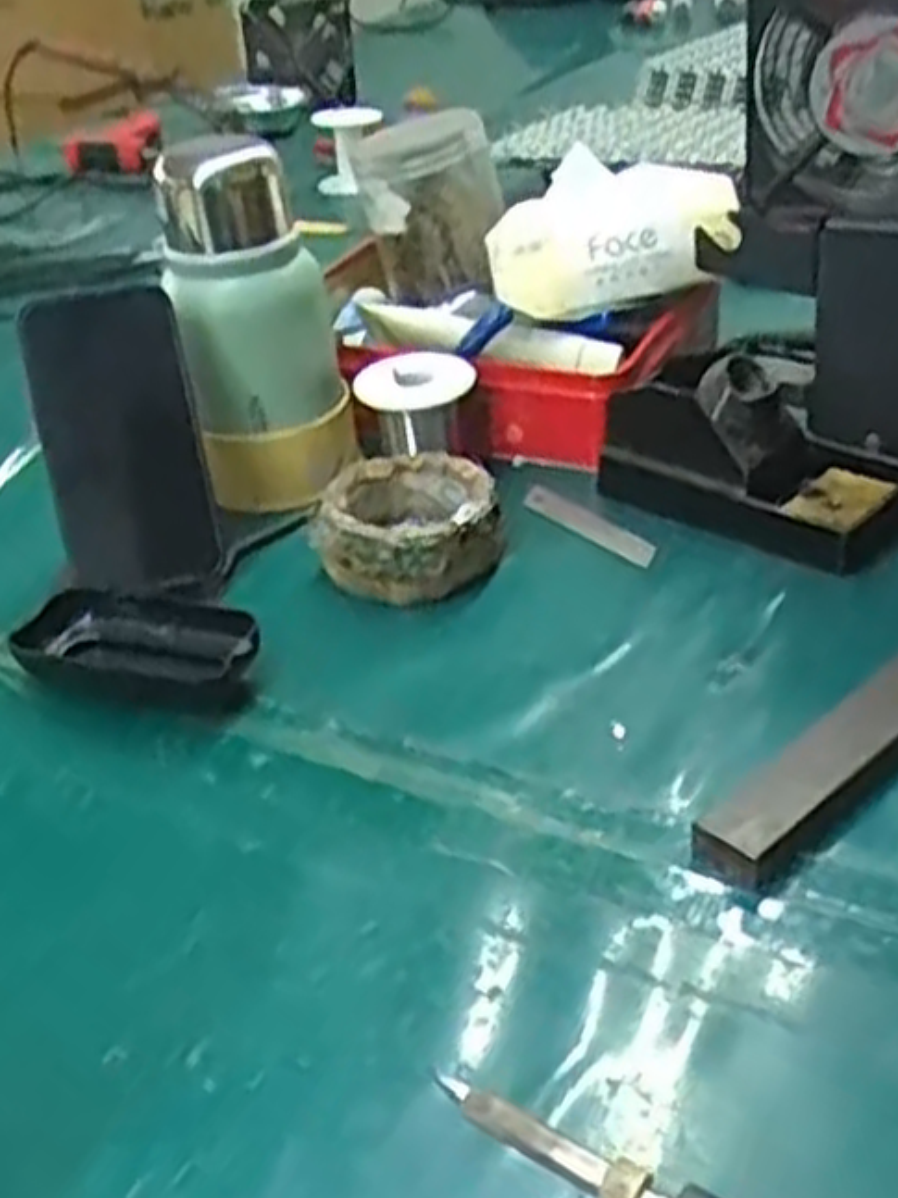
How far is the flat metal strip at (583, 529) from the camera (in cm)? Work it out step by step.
Edges: (527, 492), (653, 560)
Real size ≈ 7.5 cm
Size in pixels = √((653 − 527)² + (560 − 492)²) = 143 px
Focal length ≈ 1320 px
Distance from the camera = focal length × real size / size in pixels = 1320 × 7.5 / 143 = 69.2 cm
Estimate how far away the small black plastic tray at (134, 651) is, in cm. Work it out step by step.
Edges: (12, 632), (249, 671)
Real size ≈ 10.9 cm
Size in pixels = √((249 − 12)² + (671 − 632)²) = 240 px
Distance from the camera = focal length × real size / size in pixels = 1320 × 10.9 / 240 = 60.0 cm
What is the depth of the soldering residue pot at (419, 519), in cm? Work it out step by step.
Edges: (311, 529), (504, 529)
Real size ≈ 9.6 cm
Size in pixels = 504 − 311 = 193 px
Distance from the camera = focal length × real size / size in pixels = 1320 × 9.6 / 193 = 65.7 cm
